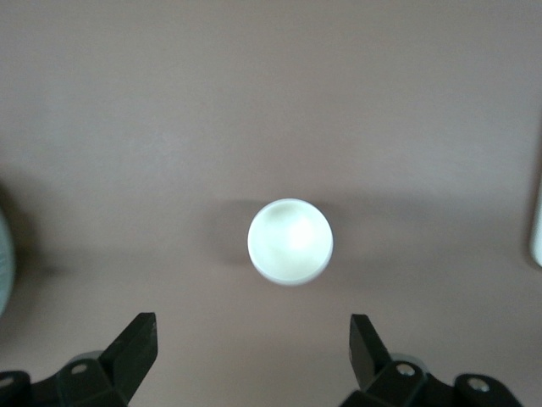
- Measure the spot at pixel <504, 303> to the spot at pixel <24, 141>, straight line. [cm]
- about 59.3 cm
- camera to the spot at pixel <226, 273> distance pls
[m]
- about 0.382 m
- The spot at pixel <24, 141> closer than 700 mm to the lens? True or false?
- true
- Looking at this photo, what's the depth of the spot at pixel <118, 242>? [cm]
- about 37.1 cm
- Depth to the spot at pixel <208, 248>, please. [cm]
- about 37.8 cm
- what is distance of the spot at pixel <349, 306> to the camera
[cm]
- about 39.4 cm
